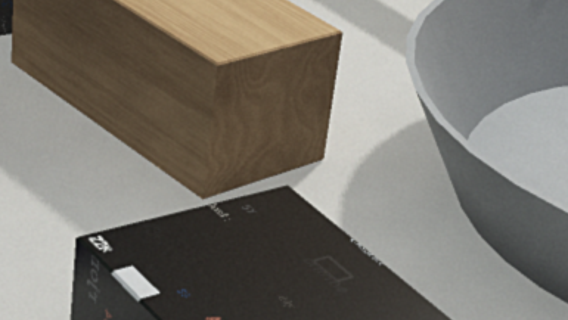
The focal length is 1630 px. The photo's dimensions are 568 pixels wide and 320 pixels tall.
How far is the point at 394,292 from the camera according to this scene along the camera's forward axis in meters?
0.447

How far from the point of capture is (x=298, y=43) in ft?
1.759

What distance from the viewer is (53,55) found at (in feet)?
1.921

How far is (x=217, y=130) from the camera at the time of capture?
52.8cm

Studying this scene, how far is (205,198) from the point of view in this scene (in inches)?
21.24

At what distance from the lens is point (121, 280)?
0.437m

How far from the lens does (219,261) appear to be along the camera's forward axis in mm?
450
